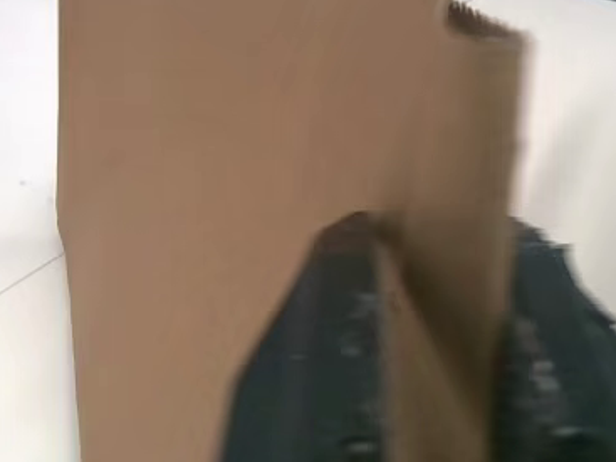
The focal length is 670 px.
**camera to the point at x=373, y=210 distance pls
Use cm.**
9.0 cm, roughly.

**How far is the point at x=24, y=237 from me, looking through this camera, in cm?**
About 27.1 cm.

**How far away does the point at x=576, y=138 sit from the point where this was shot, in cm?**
Approximately 35.5 cm.

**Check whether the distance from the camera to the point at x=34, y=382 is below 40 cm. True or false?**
True

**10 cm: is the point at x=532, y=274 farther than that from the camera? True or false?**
False

